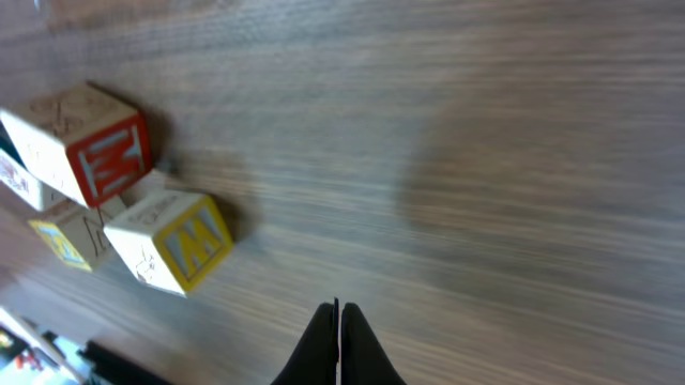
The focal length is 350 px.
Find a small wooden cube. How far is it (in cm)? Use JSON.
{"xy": [70, 225], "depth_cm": 15.8}
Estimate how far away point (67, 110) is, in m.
0.12
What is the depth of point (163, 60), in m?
0.11
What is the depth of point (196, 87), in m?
0.11
